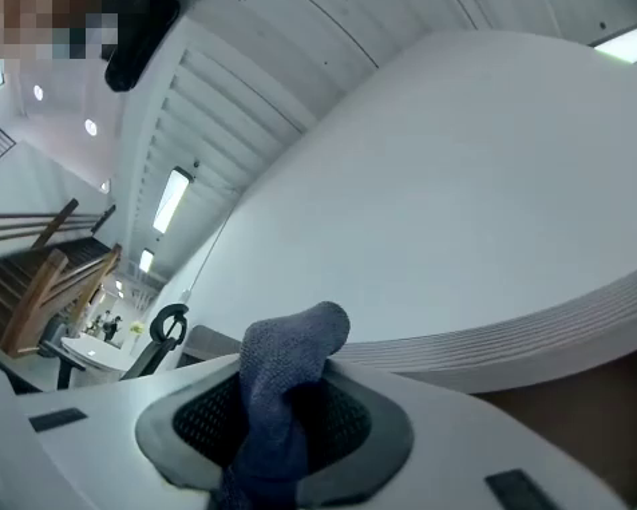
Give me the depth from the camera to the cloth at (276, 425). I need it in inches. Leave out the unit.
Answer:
2.8
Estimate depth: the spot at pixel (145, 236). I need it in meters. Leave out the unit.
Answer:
2.369
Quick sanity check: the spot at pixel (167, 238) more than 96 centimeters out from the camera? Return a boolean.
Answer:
true
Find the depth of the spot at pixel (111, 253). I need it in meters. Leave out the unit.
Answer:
2.664
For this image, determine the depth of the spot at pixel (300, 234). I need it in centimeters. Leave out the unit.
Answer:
52.5
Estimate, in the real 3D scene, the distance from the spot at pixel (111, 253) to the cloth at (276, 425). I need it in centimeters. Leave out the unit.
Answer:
470.5
